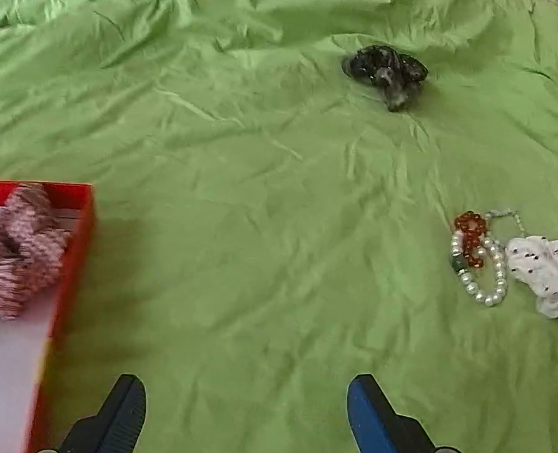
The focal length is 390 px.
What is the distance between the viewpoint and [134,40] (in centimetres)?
43.3

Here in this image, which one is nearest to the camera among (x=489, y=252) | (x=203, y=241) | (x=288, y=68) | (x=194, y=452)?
(x=194, y=452)

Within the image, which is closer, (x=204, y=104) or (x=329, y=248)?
(x=329, y=248)

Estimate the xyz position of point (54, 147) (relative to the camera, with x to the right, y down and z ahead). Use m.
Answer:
(-0.195, -0.076, 0.295)

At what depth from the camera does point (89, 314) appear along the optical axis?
19.7 cm

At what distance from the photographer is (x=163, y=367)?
0.18 metres

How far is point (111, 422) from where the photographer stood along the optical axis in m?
0.07

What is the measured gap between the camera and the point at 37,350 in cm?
16.7

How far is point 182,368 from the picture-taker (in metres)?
0.18

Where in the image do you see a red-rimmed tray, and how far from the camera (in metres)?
(66,295), 0.182 metres

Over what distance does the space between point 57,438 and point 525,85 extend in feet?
2.25

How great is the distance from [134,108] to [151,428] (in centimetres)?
30.2

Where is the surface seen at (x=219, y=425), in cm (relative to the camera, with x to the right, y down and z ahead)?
(-2.8, 9.6, 16.7)

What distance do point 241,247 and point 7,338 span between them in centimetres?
15.5

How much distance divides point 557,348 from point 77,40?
58.6 cm

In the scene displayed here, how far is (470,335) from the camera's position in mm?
230

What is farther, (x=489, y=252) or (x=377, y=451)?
(x=489, y=252)

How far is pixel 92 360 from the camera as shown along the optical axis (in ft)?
0.58
